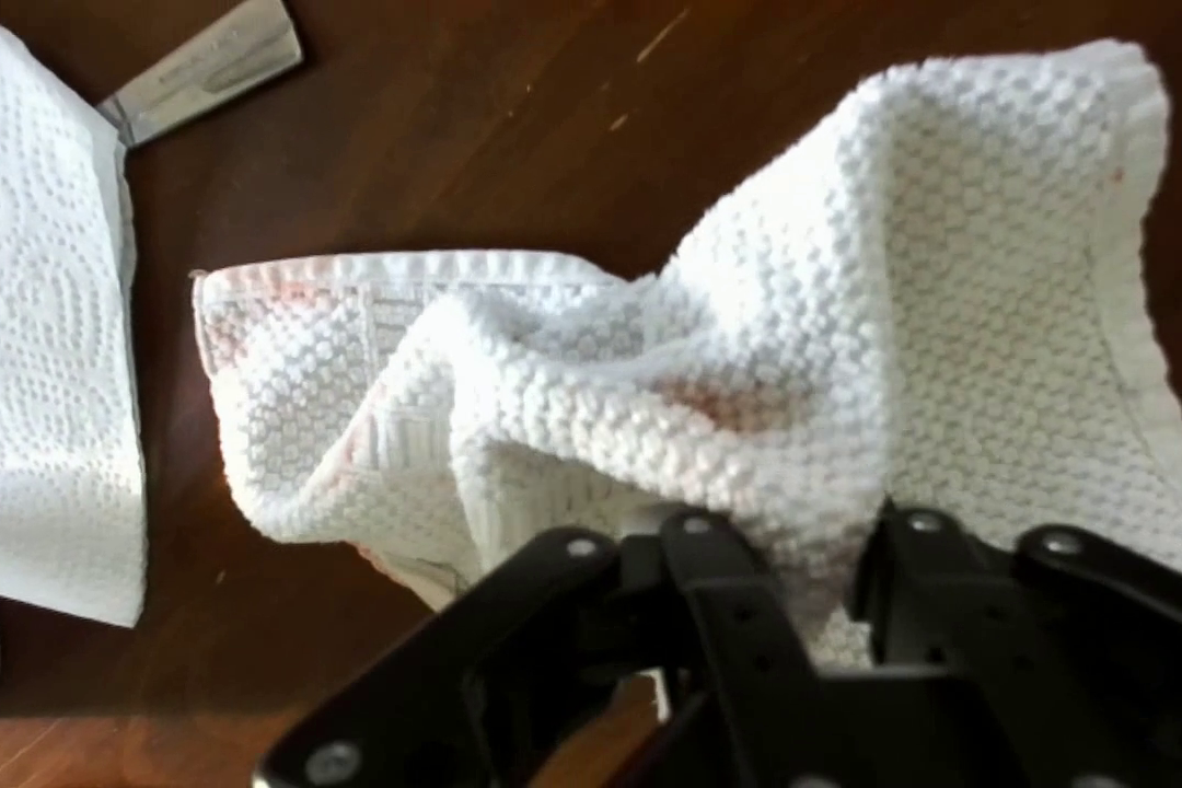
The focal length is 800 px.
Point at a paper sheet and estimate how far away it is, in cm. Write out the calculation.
Pixel: (13, 329)
Opposite edges: (30, 55), (30, 603)
Size in the image = 603 − 55 = 548 px
Physical size ≈ 15.7 cm
Distance = focal length × physical size ÷ size in the image = 800 × 15.7 ÷ 548 = 22.9 cm
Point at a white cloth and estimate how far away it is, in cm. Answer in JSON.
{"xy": [767, 367], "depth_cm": 14.1}
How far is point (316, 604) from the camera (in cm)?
23.7
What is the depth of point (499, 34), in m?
0.191
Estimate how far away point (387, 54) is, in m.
0.197
